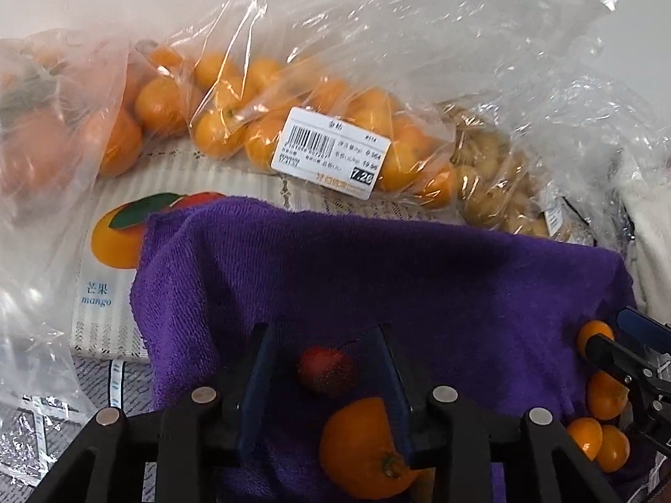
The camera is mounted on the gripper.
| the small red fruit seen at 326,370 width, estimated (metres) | 0.023 |
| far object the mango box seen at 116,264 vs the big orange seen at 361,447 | mango box |
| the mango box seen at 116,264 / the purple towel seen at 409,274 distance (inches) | 5.6 |
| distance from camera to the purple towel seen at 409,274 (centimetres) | 15.3 |
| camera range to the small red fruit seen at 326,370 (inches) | 4.7 |
